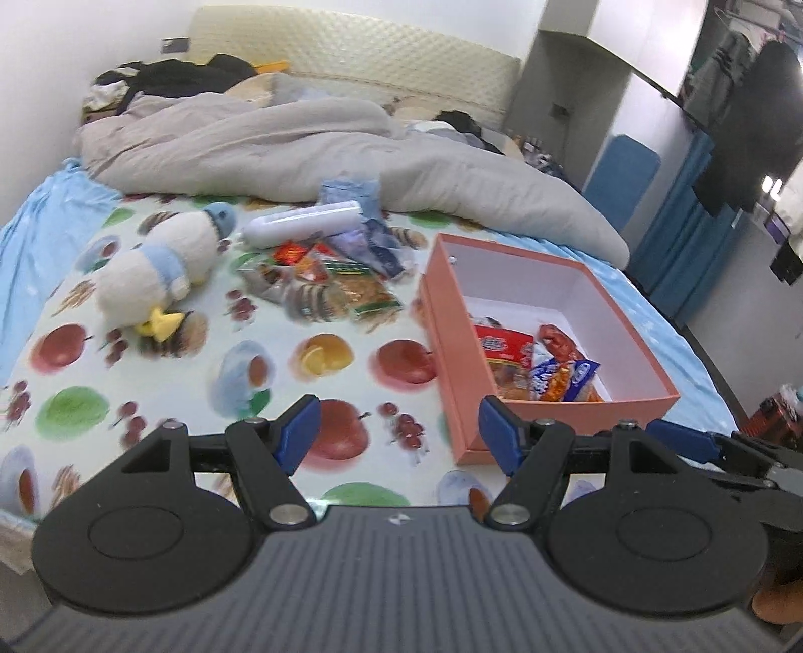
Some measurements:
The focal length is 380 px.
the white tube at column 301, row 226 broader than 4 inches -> no
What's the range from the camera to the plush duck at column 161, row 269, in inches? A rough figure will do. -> 16 inches, roughly.
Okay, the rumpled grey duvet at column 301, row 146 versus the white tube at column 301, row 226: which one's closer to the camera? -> The white tube is closest.
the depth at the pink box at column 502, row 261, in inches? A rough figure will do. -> About 25 inches from the camera.
